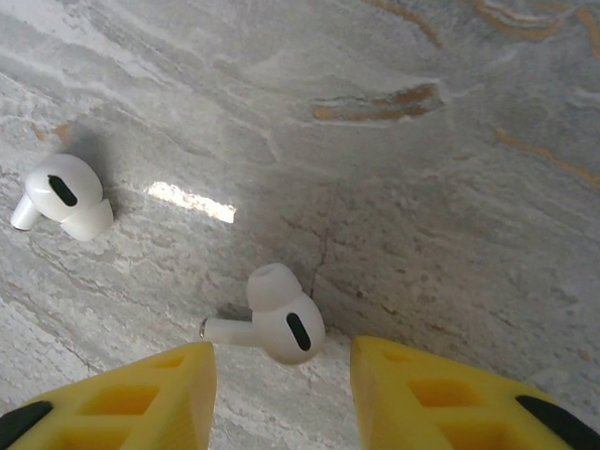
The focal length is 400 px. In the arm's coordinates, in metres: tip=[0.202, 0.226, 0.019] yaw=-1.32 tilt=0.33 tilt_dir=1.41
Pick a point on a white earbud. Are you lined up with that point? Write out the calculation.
White earbud: pixel (279, 324)
Going straight down, the gripper lands at: (283, 357)
Error right in the image ~ 0.000 m
Error up in the image ~ 0.010 m
Image right, in the arm's axes = (cos(yaw), sin(yaw)) = (cos(-1.32), sin(-1.32)) = (0.248, -0.969)
Image up, in the arm's axes = (-sin(yaw), cos(yaw)) = (0.969, 0.248)
Move = error right * image right + error up * image up = 0.000 * (0.248, -0.969) + 0.010 * (0.969, 0.248) = (0.010, 0.002) m
Goal = tip + move = (0.202, 0.226) + (0.010, 0.002) = (0.212, 0.228) m
Distance to move = sqrt(0.010**2 + 0.002**2) = 0.010 m
Lined up (within 0.02 m)? 0.010 < 0.02, so yes
